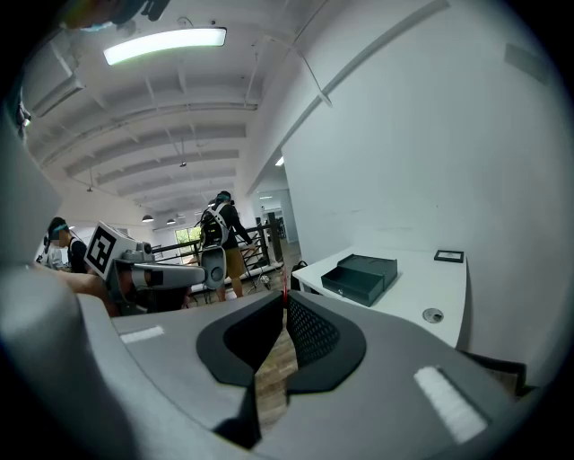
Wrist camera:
Point to an open dark green box. It may not be in the frame, in which case answer "n/a".
column 363, row 272
From where this photo was taken, how far away is pixel column 260, row 179, in m? Leave out the unit.
3.06
Where along the depth axis is pixel column 244, row 149, counting from the camera, in m? Leave out the unit.
3.50
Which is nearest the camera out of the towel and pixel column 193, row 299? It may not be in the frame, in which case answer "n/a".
n/a
